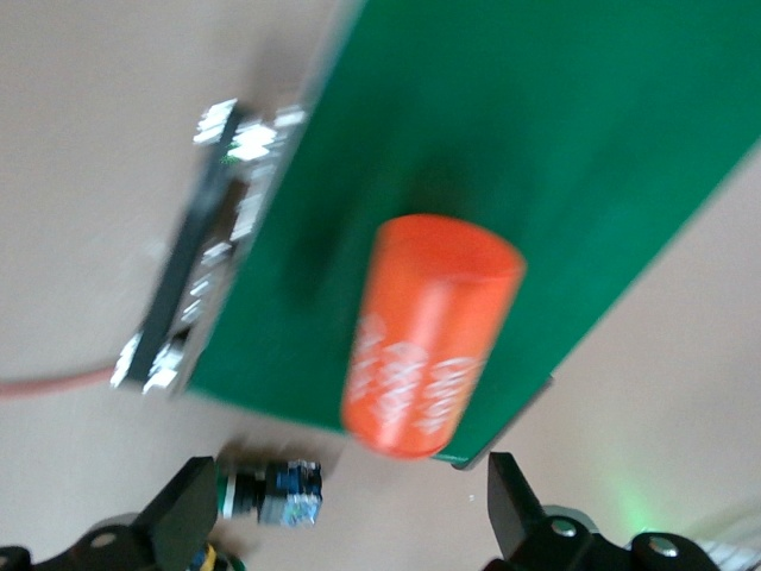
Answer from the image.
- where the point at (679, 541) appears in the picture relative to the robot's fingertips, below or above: Below.
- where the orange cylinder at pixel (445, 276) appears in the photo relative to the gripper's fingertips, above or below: Above.
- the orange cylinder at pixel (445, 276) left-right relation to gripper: Right.
